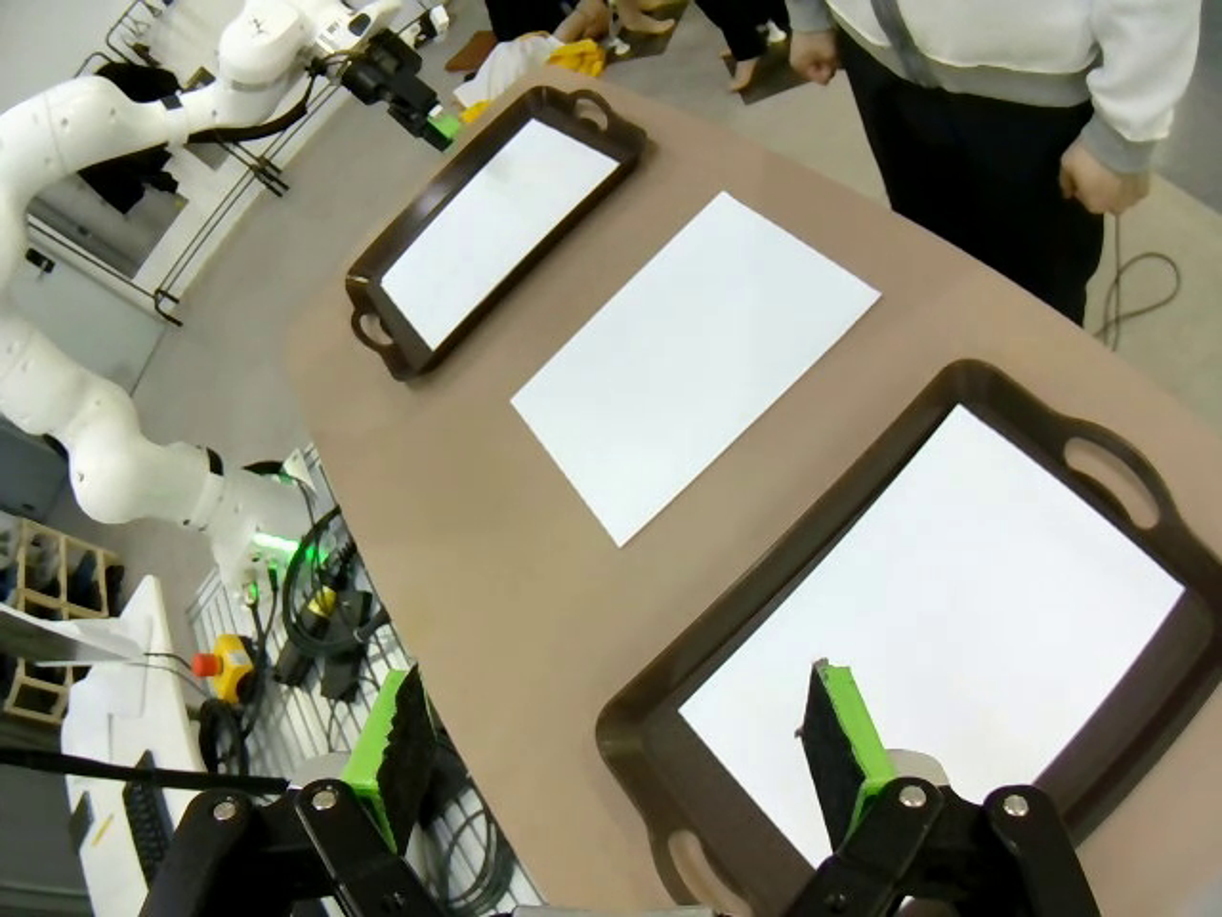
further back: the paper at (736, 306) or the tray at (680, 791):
paper
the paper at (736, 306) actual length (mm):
294
